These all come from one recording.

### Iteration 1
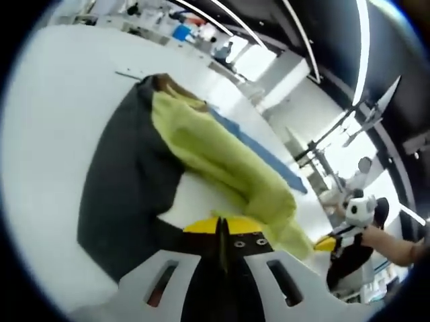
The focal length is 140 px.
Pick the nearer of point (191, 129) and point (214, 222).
point (214, 222)
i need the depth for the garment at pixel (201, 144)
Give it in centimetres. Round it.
approximately 16 centimetres
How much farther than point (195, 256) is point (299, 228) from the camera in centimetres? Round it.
approximately 13 centimetres

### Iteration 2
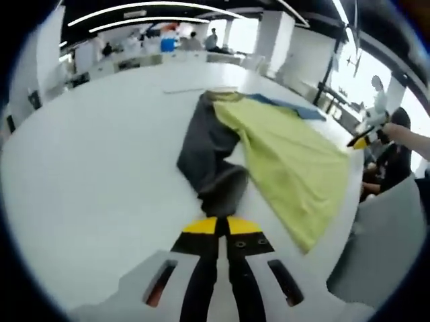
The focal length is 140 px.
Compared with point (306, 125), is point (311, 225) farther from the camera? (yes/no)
no
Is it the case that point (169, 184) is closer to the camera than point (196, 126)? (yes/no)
yes
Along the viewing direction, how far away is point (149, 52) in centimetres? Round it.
approximately 154 centimetres
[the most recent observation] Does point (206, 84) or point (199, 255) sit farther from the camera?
point (206, 84)
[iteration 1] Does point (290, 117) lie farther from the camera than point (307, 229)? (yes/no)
yes
